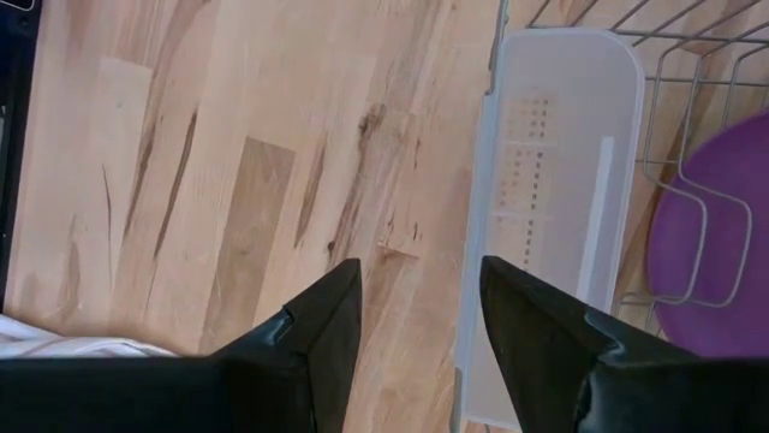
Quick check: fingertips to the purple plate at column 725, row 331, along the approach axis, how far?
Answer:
133 mm
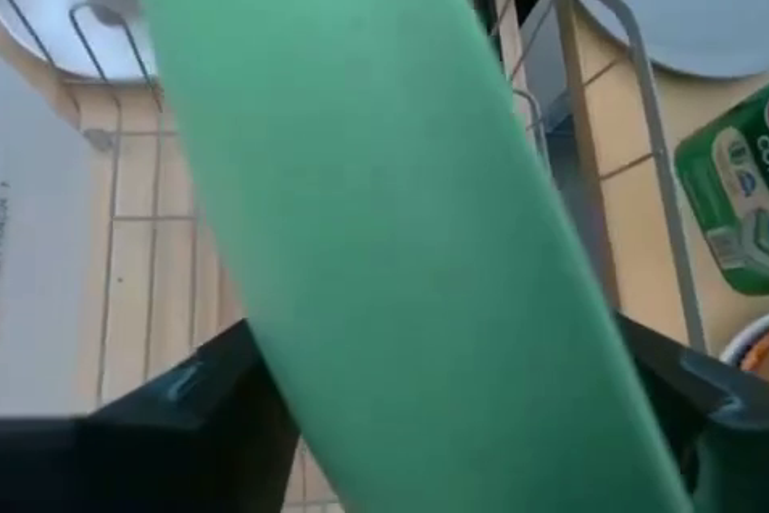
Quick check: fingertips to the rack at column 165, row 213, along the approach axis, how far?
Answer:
252 mm
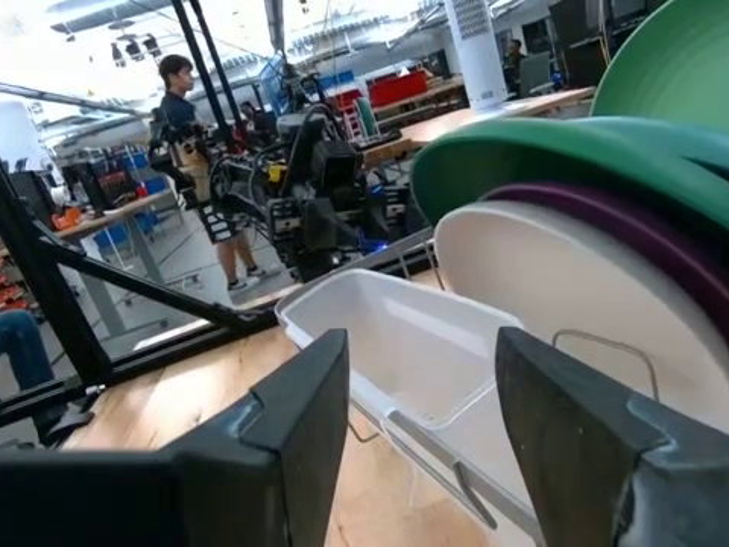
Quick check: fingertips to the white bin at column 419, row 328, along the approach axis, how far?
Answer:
145 mm
